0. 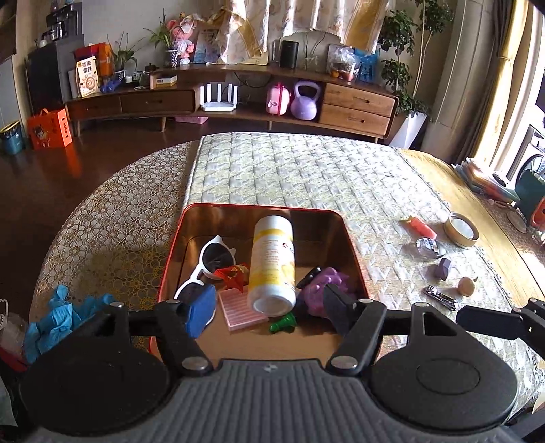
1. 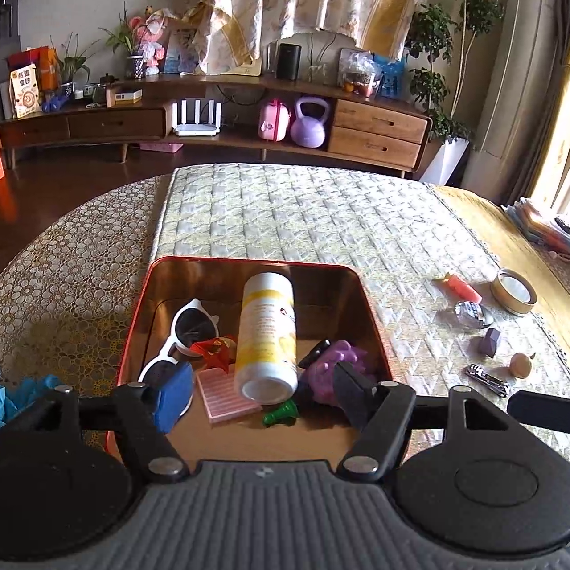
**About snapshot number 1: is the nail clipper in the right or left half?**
right

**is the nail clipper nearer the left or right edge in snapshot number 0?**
right

